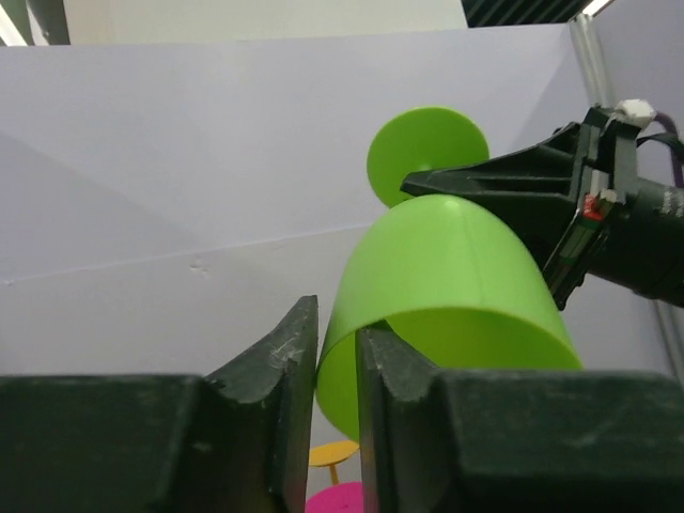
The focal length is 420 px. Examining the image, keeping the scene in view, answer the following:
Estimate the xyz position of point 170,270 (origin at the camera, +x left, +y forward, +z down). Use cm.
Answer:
(25.4, 61.9, 1.9)

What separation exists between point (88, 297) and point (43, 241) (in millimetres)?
101

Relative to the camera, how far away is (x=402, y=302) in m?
0.118

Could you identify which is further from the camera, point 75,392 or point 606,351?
point 606,351

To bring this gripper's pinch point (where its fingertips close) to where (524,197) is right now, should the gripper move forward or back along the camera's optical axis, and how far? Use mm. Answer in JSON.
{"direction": "forward", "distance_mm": 48}

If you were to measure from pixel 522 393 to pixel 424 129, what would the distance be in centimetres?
22.4

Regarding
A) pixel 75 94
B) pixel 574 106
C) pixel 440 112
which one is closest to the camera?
pixel 440 112

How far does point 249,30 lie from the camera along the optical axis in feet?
2.615

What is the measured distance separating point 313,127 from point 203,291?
0.326 metres

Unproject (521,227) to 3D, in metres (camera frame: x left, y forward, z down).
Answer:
(-0.086, 0.202, -0.015)

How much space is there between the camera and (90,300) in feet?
1.916

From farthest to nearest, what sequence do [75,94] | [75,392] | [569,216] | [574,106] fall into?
[574,106] > [75,94] > [569,216] > [75,392]

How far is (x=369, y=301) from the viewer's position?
0.126 meters

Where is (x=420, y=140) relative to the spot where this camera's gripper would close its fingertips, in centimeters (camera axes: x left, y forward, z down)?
(-4.7, 9.2, -8.5)

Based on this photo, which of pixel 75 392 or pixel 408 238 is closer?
pixel 75 392

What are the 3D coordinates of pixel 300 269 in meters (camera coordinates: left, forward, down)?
(0.066, 0.669, 0.019)

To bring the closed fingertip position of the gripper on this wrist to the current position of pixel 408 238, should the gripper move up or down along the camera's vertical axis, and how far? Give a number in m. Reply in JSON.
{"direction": "up", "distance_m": 0.023}

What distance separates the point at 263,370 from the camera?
0.083 metres

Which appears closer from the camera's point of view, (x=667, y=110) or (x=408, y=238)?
(x=408, y=238)

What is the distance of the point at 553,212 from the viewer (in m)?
0.194

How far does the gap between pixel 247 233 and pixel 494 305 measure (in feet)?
1.898

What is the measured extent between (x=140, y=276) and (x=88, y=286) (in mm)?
70

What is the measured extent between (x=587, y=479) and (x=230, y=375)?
0.063 m

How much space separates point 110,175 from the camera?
62.0cm

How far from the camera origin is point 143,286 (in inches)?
23.83

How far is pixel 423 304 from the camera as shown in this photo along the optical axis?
4.50 inches

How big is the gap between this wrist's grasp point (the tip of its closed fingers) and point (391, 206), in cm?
12.0
